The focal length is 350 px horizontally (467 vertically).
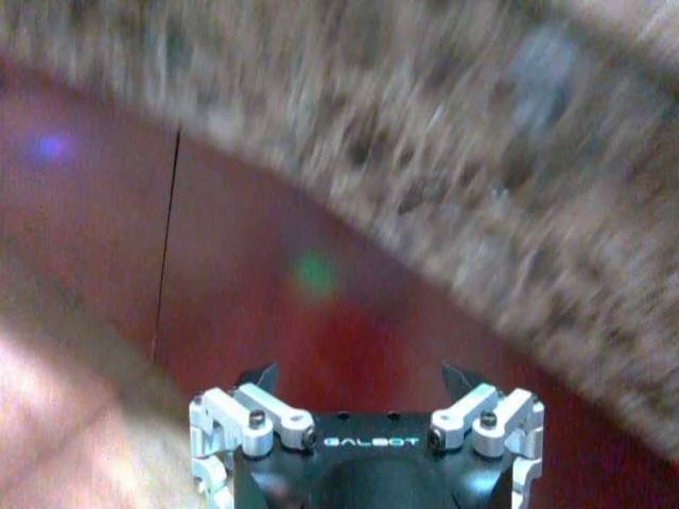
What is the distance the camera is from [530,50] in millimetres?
258

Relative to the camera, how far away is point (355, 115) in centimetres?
32.5

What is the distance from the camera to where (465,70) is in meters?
0.279

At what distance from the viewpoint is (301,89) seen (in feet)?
1.107

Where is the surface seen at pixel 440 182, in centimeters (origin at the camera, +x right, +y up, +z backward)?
(8.8, 5.3, -31.1)

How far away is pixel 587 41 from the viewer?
0.243 m

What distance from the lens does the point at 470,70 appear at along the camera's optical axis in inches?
10.93

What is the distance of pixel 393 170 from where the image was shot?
1.075 feet

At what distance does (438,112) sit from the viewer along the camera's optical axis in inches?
11.63

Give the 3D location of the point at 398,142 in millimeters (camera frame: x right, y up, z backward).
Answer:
(51, 82, -318)

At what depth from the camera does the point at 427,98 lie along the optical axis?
0.295 metres
